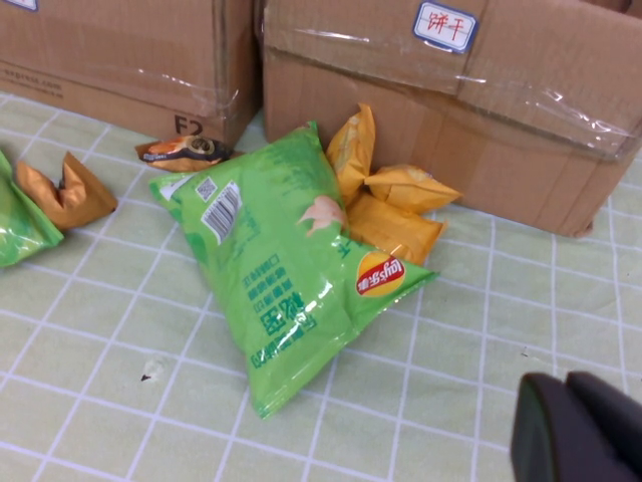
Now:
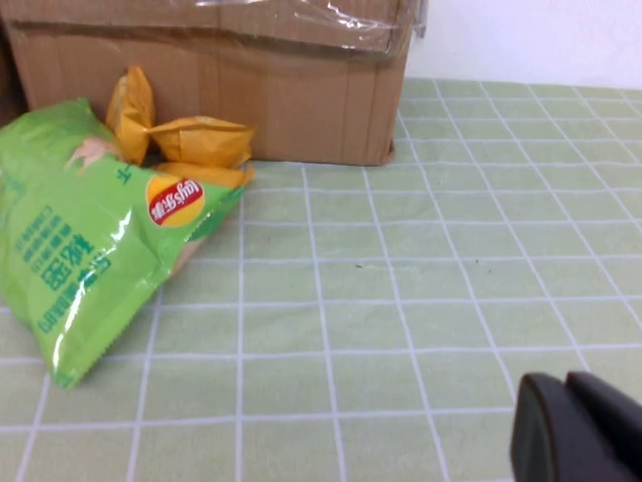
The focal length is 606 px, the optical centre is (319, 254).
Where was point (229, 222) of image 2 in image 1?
hidden
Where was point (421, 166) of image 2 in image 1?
[614, 247]
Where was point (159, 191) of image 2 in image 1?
[369, 268]
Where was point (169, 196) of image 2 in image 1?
[375, 273]
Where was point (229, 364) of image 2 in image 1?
[388, 425]
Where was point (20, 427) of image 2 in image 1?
[221, 434]
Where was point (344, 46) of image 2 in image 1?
[574, 140]
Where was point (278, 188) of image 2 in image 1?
[465, 241]
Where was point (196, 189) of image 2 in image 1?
[399, 269]
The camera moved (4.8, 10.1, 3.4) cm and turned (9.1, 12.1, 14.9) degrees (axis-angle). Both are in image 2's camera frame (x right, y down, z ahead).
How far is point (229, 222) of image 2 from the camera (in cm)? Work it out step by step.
In image 1: hidden, so can't triangulate
Depth ≈ 42.5 cm
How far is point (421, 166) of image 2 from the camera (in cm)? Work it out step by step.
In image 1: (614, 247)
Lens distortion: small
Without the rotation = (614, 247) rotated by (-9.1, -12.1, -14.9) degrees = (471, 285)
Disparity in y = 285 − 166 = 119 px
Pixels from centre = 285 − 254 = 31 px
Depth = (focal length × move down − pixels from centre × move ahead) ÷ disparity = (606 × 10.1 − 31 × 3.4) ÷ 119 = (6120.6 − 105.4) ÷ 119 = 6015.2 ÷ 119 = 50.5 cm
